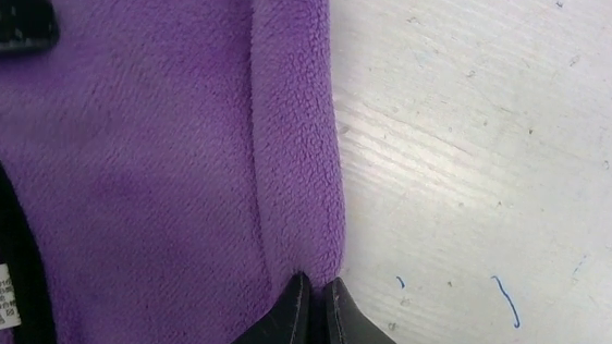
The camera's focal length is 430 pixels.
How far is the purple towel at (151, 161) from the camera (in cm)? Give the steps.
True size ≈ 10.8 cm
Edge pixels: (5, 172), (337, 148)
Size in pixels = √((337 − 5)² + (172 − 148)²) = 333 px
Distance = focal length × true size ÷ size in pixels = 430 × 10.8 ÷ 333 = 13.9 cm
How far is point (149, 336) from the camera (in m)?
0.144
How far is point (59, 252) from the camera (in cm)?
14.1
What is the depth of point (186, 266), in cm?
14.0
